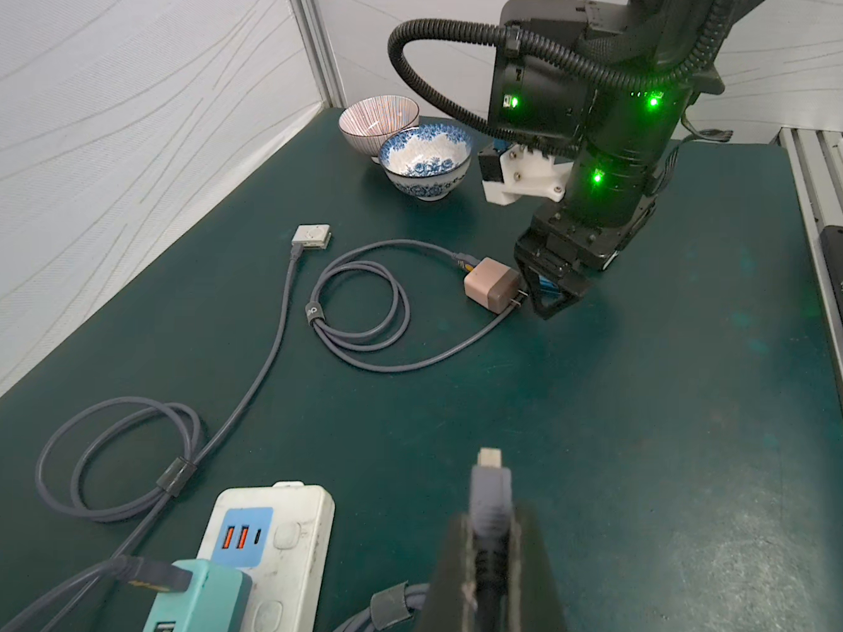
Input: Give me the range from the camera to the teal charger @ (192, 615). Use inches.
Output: ~9 in.
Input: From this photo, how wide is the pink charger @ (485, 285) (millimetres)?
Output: ~50 mm.
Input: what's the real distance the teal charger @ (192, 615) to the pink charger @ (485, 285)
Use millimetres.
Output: ~301 mm.
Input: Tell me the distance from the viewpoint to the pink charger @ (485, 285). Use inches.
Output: ~16 in.
